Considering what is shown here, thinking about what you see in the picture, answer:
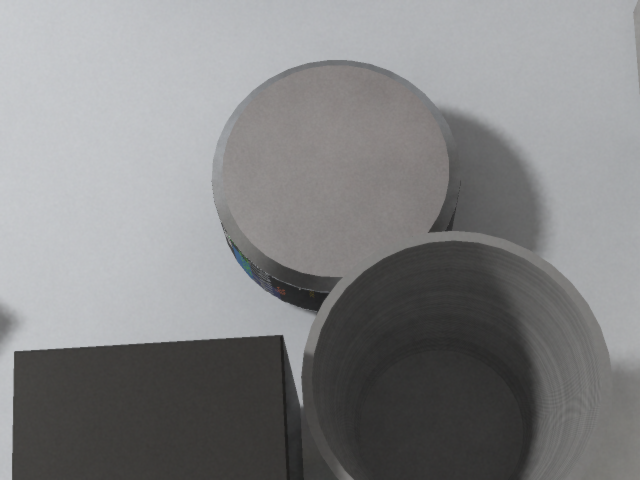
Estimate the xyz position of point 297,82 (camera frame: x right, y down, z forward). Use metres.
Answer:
(-0.008, -0.055, 0.465)

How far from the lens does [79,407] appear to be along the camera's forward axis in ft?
1.200

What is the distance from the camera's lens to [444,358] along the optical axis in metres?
0.464

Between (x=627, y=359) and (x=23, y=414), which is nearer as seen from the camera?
(x=23, y=414)

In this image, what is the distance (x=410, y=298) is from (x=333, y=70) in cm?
9.1

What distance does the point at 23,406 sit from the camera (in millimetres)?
366

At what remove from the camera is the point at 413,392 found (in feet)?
1.512

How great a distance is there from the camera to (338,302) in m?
0.389

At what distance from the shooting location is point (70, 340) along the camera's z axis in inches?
18.70

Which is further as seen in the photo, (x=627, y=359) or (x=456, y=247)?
(x=627, y=359)

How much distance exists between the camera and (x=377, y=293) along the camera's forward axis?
40.8cm

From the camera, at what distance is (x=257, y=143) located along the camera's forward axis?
45.8 centimetres

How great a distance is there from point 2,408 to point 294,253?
4.64 inches

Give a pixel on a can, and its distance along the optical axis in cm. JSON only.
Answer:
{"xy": [330, 174], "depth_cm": 45.4}

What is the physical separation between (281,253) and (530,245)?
0.095m

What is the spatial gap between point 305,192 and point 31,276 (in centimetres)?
10.8

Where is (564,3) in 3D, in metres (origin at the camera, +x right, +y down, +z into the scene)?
(0.093, -0.090, 0.510)

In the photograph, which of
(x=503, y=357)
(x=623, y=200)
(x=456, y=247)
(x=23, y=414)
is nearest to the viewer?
(x=23, y=414)
